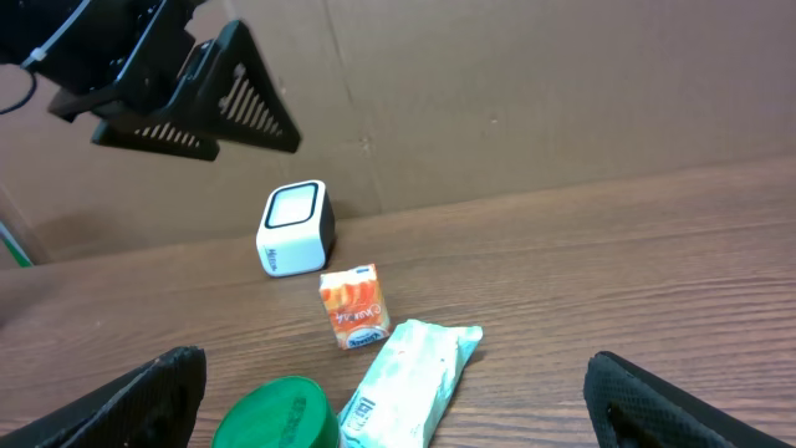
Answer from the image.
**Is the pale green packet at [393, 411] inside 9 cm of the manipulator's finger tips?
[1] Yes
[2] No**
2

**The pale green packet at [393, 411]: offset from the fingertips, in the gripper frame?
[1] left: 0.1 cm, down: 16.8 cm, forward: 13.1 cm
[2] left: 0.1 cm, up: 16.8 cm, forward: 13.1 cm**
1

